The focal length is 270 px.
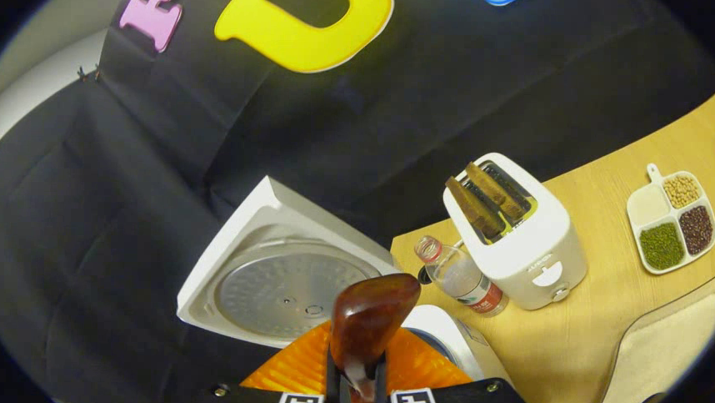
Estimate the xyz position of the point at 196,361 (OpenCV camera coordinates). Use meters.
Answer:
(-0.612, 0.685, 0.701)

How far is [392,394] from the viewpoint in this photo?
2.56 inches

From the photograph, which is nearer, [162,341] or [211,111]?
[211,111]

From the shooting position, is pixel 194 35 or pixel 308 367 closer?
pixel 308 367

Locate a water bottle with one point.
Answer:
(461, 279)

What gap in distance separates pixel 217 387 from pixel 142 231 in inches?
39.58

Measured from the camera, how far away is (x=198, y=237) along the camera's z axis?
2.548ft

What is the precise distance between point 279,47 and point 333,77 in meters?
0.126

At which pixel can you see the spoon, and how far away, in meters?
[369,327], 0.081 meters

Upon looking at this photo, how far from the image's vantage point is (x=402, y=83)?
44.5 cm

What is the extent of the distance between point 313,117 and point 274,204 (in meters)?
0.409

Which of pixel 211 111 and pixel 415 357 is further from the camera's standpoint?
pixel 211 111

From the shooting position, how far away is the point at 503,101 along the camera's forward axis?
415 mm

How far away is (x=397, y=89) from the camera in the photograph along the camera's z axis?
456mm

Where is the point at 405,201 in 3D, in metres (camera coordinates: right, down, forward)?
(0.119, 0.000, 0.659)

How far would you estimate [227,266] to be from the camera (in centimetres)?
20.9

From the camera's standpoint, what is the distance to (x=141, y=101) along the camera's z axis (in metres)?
0.552

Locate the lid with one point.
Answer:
(284, 277)

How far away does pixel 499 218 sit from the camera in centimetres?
28.1

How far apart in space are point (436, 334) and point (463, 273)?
87 mm

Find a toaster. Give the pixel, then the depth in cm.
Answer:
(517, 235), 25.6 cm
